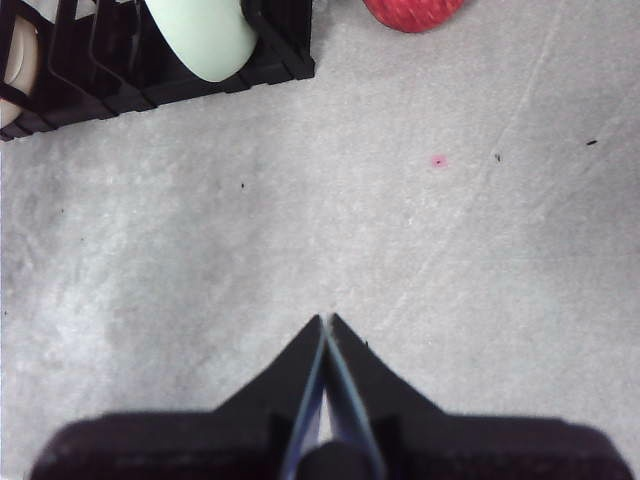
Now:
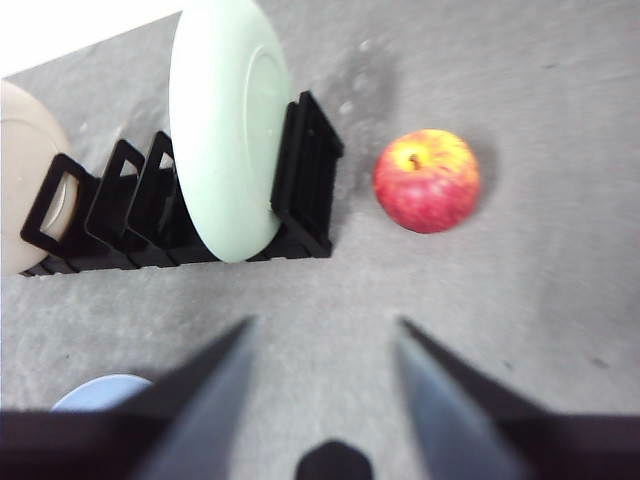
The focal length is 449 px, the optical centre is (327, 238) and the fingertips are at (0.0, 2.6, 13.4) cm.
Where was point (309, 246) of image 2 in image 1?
[290, 64]
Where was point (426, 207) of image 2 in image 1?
out of view
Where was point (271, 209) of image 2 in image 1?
[242, 15]
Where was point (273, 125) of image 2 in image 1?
out of view
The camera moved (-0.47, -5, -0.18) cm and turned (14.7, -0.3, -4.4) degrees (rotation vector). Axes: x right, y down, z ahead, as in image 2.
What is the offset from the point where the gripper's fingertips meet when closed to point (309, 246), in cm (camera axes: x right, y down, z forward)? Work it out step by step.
Same point in image 1: (290, 64)
Lens distortion: small
With the camera's turn undone = (290, 64) rotated by (-14.7, 0.3, 4.4) degrees = (303, 185)
Parallax in y = 185 - 246 = -61 px
Pixels from centre = 185 - 238 = -53 px
Depth = (focal length × move down - pixels from centre × move ahead) / parallax = (449 × (-5) - (-53) × (-0.18)) / (-61) = (-2245 - 9.54) / (-61) = -2254.54 / (-61) = 37.0 cm
Right of the camera = (x - centre x) × depth / focal length = (309 - 327) × 37.0 / 449 = -1.5 cm
Down from the camera = (y - centre y) × depth / focal length = (246 - 238) × 37.0 / 449 = 0.7 cm
Offset = (right, down, depth) - fingertips = (-1.5, 0.7, 37.0) - (0.0, 2.6, 13.4) = (-1.5, -1.9, 23.6) cm
Would closing now pinch that exact spot? no
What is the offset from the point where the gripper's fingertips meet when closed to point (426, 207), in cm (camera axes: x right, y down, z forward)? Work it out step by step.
Same point in image 1: out of view, so can't triangulate
Depth ≈ 30.8 cm
Right of the camera = (x - centre x) × depth / focal length = (426 - 327) × 30.8 / 449 = 6.8 cm
Down from the camera = (y - centre y) × depth / focal length = (207 - 238) × 30.8 / 449 = -2.1 cm
Offset = (right, down, depth) - fingertips = (6.8, -2.1, 30.8) - (0.0, 2.6, 13.4) = (6.8, -4.7, 17.4) cm
Would closing now pinch that exact spot? no
